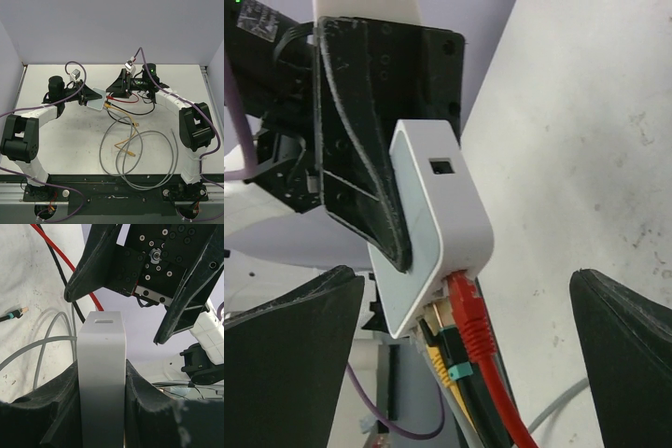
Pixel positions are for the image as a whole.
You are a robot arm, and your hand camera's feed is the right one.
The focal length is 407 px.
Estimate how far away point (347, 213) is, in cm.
22.0
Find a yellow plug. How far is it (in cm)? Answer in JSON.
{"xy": [438, 359], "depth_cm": 18.6}
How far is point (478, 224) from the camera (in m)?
0.156
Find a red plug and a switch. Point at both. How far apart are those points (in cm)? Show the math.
Red plug: pixel (471, 318), depth ~ 15.4 cm
Switch: pixel (440, 232), depth ~ 15.0 cm
Difference across the image ~ 3.4 cm
Depth difference = 15.4 - 15.0 = 0.4 cm
Distance = sqrt(difference across the image**2 + depth difference**2) = sqrt(3.4**2 + 0.4**2) = 3.4 cm
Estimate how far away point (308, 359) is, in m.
0.101
